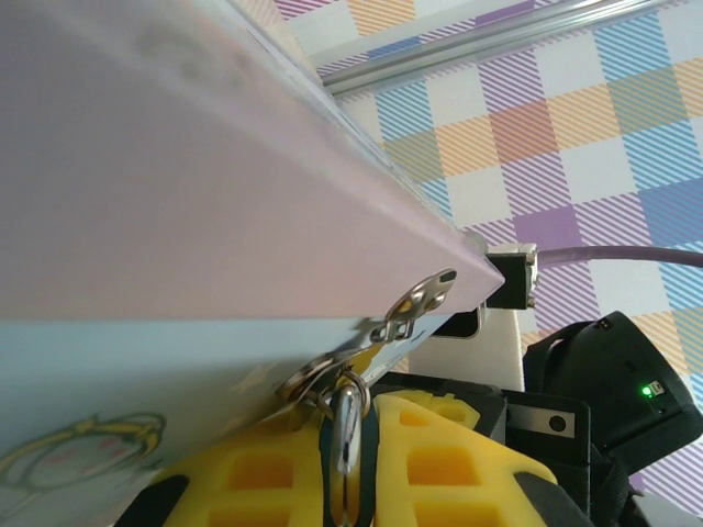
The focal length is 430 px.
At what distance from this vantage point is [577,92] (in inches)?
26.28

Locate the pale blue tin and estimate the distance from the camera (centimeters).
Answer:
(165, 220), 3.6 centimeters

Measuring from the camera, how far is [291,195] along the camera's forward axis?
43mm

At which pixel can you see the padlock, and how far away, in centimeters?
[348, 445], 6.7 centimeters

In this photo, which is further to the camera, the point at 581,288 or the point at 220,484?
the point at 581,288

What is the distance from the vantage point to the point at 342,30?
2.100ft

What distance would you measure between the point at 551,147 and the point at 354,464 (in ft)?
2.346

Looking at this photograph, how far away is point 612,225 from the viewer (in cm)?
63.0

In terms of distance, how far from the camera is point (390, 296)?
7.3 centimetres

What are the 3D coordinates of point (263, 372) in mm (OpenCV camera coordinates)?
(-12, 16, 65)

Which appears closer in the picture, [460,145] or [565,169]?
[565,169]

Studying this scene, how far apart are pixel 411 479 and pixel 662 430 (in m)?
0.220

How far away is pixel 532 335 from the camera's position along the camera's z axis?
0.641 m

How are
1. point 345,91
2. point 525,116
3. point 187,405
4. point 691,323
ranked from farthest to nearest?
point 345,91, point 525,116, point 691,323, point 187,405

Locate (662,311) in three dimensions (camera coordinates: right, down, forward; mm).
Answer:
(444, 65, 596)

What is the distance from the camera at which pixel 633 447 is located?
0.718ft

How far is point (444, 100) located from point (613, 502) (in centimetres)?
64.5

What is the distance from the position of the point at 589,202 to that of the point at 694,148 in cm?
15.7

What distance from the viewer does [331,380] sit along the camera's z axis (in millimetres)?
77
